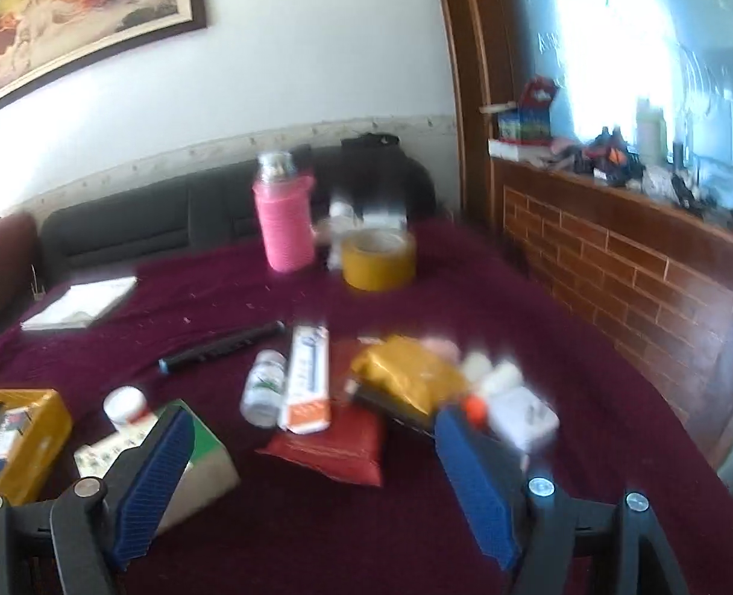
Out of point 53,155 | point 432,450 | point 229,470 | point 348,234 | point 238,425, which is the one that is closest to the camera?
point 229,470

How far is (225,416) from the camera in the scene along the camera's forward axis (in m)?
0.291

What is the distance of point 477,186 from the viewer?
160.7 cm

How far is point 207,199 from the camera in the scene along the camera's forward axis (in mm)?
1367

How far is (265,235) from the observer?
0.553m

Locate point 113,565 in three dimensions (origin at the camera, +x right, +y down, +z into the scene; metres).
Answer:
(-0.046, 0.052, 0.044)

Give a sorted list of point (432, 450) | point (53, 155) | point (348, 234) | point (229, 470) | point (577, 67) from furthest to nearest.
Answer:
1. point (53, 155)
2. point (577, 67)
3. point (348, 234)
4. point (432, 450)
5. point (229, 470)

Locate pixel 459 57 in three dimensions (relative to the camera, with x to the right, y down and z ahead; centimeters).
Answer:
(44.5, -104.7, 135.1)

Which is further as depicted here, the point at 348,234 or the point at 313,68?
the point at 313,68

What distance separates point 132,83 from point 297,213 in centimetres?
147.9

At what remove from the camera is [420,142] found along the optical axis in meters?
1.732

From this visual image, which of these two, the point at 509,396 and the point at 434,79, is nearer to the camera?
the point at 509,396

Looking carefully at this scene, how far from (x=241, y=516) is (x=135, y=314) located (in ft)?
1.289

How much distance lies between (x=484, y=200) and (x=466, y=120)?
37.6 centimetres

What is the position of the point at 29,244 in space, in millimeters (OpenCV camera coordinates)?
(-1603, -292, 1234)

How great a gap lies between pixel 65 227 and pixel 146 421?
159.1 centimetres

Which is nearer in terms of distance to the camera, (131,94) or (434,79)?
(131,94)

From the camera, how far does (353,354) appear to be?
13.41 inches

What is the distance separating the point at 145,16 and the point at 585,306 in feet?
6.810

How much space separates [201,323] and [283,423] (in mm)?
253

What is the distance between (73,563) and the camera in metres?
0.036

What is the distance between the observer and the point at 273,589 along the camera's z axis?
0.157m

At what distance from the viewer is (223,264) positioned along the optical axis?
619 mm
